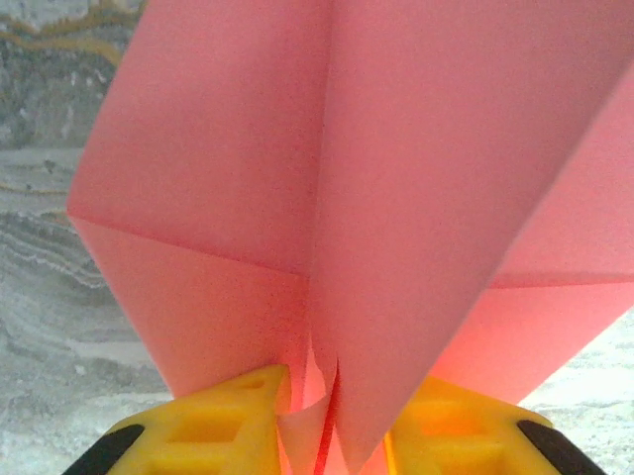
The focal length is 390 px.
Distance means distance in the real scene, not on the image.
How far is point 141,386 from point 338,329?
59 millimetres

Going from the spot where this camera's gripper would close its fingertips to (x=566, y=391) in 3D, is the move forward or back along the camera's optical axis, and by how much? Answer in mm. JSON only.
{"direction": "forward", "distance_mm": 19}

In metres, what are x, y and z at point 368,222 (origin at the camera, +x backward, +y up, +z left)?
(-0.064, 0.003, -0.008)

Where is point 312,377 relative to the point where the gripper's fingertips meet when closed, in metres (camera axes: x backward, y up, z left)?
(0.006, 0.004, 0.003)

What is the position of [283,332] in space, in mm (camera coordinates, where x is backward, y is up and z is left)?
(-86, -21, 8)

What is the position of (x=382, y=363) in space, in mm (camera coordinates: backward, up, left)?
(-61, -20, -10)

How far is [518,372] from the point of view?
0.321ft

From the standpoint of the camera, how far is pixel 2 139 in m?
0.080

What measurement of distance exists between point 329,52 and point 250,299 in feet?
0.173

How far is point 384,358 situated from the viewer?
61 mm

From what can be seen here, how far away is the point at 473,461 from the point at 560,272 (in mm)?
54

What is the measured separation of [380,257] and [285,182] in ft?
0.097

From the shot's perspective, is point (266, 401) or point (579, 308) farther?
point (579, 308)

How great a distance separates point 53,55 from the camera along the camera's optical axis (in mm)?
77

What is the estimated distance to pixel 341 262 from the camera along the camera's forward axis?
0.073 metres

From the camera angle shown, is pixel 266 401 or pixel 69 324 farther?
pixel 69 324

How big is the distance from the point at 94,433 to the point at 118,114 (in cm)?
8.3

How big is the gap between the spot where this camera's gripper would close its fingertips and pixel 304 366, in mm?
9

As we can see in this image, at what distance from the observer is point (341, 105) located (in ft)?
0.237

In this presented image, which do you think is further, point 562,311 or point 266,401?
point 562,311

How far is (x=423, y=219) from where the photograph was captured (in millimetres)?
52

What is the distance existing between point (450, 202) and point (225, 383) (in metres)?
0.059

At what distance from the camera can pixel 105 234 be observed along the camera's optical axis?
76 mm

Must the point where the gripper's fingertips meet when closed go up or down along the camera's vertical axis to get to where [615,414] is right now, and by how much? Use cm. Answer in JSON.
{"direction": "down", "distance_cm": 1.8}

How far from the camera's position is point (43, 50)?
76 mm
